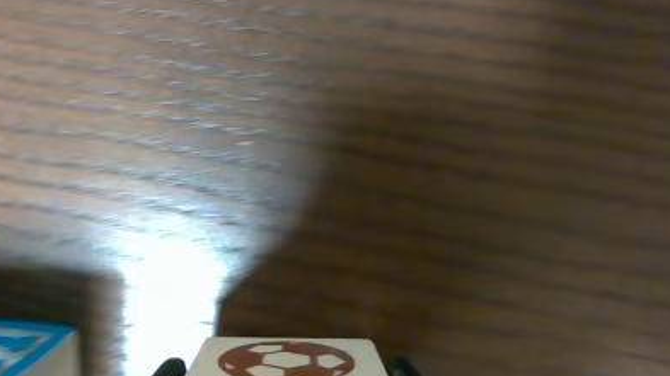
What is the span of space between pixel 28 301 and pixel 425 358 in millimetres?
79

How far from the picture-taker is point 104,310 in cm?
10.5

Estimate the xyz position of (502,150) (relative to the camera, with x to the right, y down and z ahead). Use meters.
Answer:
(0.028, -0.006, 0.099)

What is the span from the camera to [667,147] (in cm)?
9.8

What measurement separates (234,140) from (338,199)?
2.2 centimetres

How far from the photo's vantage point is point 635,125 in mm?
97

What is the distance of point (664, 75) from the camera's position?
96mm

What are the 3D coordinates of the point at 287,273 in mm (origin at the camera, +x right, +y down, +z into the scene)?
(-9, 16, 103)

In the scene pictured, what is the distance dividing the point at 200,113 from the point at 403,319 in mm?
53

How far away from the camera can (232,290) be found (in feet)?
0.34

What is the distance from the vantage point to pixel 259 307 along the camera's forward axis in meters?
0.10

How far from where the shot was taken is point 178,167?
0.10 m

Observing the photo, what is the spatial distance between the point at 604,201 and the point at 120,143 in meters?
0.09

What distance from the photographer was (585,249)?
0.328 ft

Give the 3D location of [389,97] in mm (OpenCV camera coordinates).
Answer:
(9, -16, 98)

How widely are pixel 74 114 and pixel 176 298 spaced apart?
4.0 cm

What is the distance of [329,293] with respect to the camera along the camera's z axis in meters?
0.10

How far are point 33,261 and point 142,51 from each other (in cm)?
4.7
